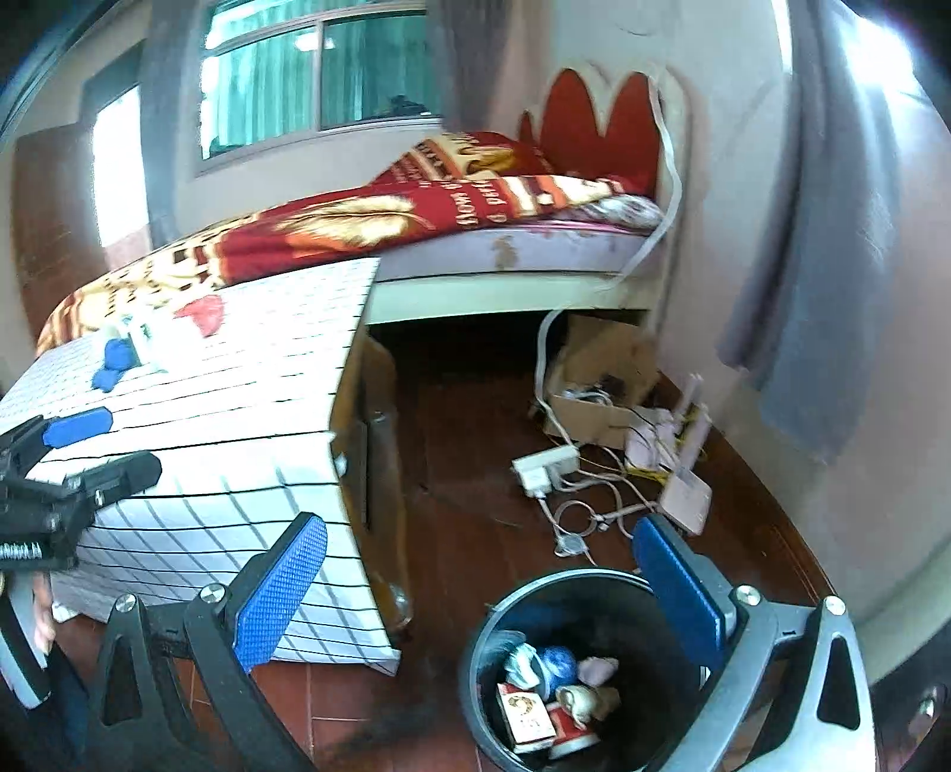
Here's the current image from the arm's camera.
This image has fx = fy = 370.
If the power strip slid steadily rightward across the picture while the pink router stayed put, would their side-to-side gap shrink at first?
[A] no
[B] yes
[B]

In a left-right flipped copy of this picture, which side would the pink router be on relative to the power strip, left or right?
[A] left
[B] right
[A]

